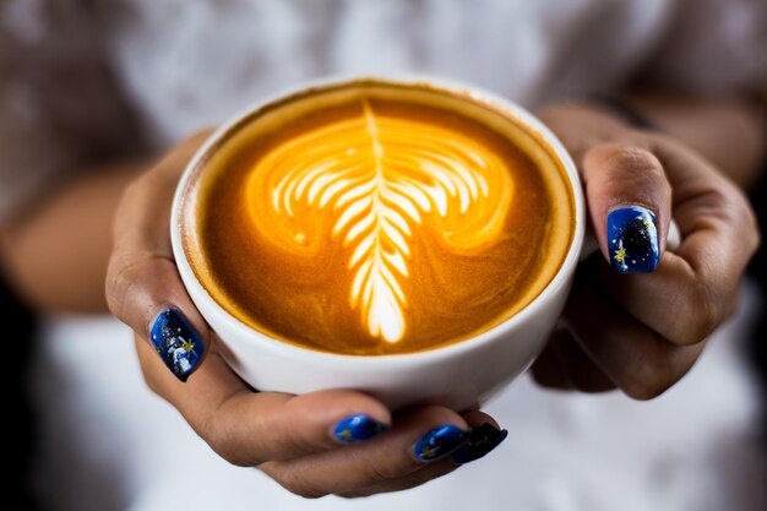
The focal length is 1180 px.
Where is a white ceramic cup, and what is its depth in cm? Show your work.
Pixel: (398, 370)
Endpoints: (204, 315), (564, 297)
Apparent span = sqrt((564 - 204)**2 + (315 - 297)**2) = 360 px
Real span ~ 9.1 cm
Distance from the camera = focal length * real span / apparent span = 1180 * 9.1 / 360 = 29.8 cm
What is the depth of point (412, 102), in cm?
36.8
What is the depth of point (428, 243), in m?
0.326
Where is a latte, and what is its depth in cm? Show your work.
Pixel: (376, 217)
Endpoints: (185, 224), (571, 210)
Apparent span = sqrt((571 - 185)**2 + (224 - 210)**2) = 386 px
Real span ~ 10.9 cm
Distance from the camera = focal length * real span / apparent span = 1180 * 10.9 / 386 = 33.3 cm
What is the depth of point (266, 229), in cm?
33.2
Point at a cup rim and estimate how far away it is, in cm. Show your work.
Pixel: (395, 357)
Endpoints: (174, 250), (582, 199)
Apparent span = sqrt((582 - 174)**2 + (250 - 199)**2) = 411 px
Real span ~ 10.7 cm
Distance from the camera = focal length * real span / apparent span = 1180 * 10.7 / 411 = 30.7 cm
